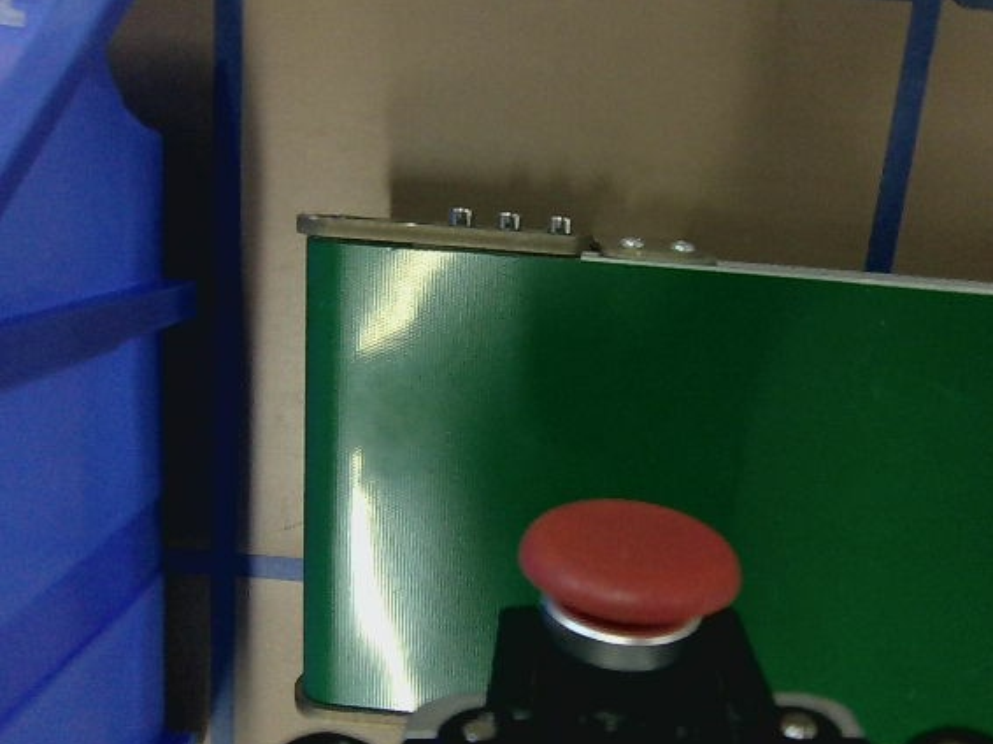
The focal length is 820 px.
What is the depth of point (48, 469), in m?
0.245
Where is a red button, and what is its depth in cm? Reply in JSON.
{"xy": [625, 564], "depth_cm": 14.5}
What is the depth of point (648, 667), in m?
0.136
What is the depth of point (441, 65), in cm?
29.2
